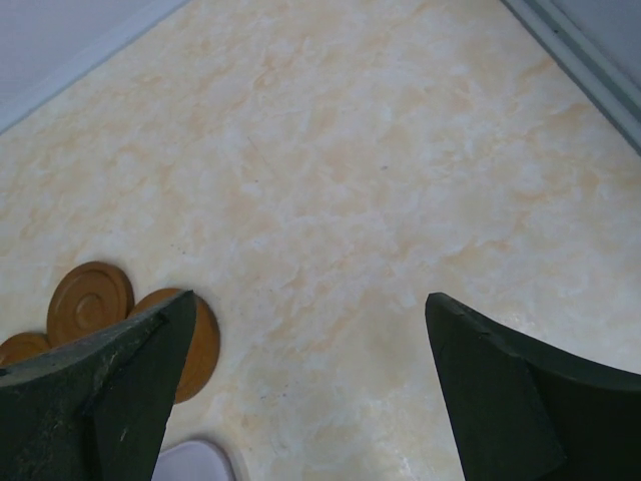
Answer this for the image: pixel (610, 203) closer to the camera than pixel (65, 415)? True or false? false
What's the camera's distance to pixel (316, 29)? 42.2 cm
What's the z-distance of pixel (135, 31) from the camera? 52.8 cm
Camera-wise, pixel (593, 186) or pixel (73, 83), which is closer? pixel (593, 186)
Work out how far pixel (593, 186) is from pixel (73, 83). 61.9 cm
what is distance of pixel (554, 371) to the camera 7.3 cm
